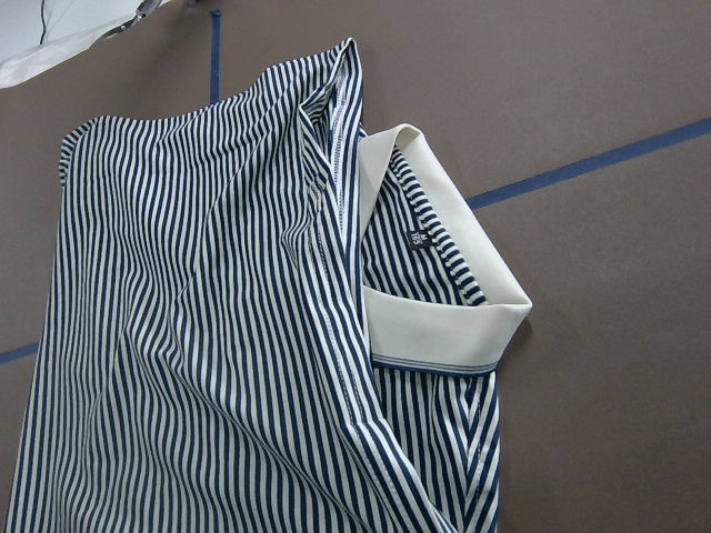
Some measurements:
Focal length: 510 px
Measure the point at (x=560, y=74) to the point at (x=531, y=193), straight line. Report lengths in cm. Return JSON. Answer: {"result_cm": 9.8}
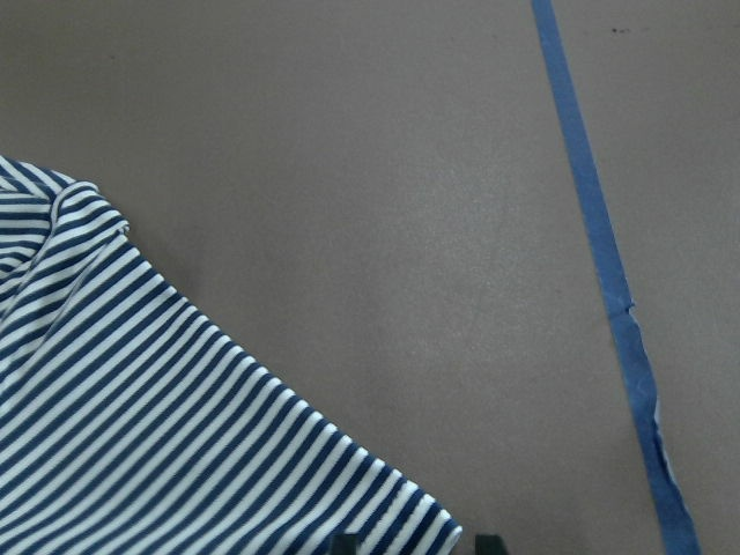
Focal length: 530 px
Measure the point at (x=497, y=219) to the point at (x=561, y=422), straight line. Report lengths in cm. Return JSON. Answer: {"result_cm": 8.1}
